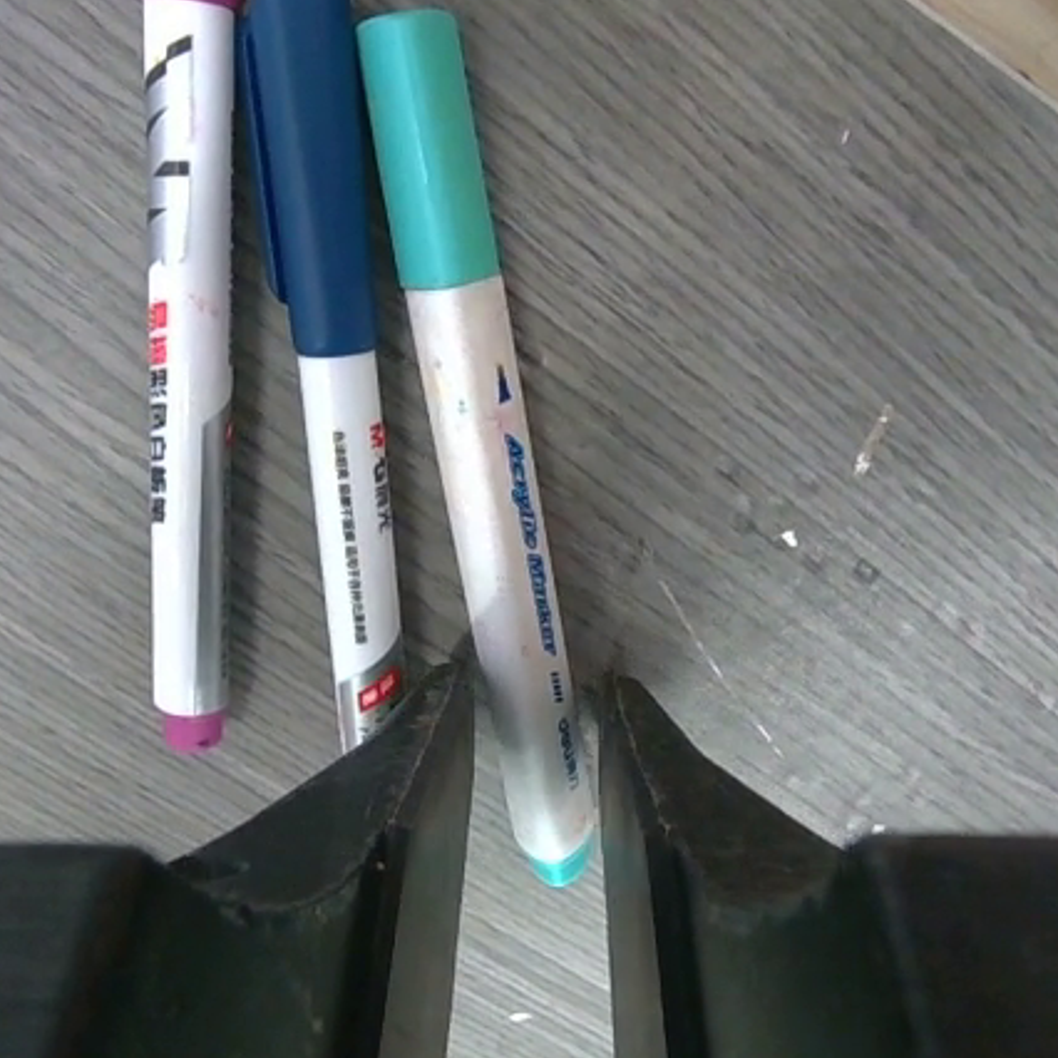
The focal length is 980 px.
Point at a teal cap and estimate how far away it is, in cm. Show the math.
Position in the image: (413, 73)
Edges: (379, 158), (474, 141)
Size in the image = √((474 - 379)² + (158 - 141)²) = 97 px
Physical size ≈ 1.2 cm
Depth = focal length · physical size / size in the image = 980 · 1.2 / 97 = 12.1 cm
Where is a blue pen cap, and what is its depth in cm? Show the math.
Position in the image: (299, 36)
Edges: (258, 174), (364, 162)
Size in the image = √((364 - 258)² + (174 - 162)²) = 107 px
Physical size ≈ 1.3 cm
Depth = focal length · physical size / size in the image = 980 · 1.3 / 107 = 11.9 cm
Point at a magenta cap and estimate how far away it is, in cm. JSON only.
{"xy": [187, 736], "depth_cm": 14.4}
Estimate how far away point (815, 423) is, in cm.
13.5
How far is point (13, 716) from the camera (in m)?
0.154
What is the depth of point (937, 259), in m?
0.127
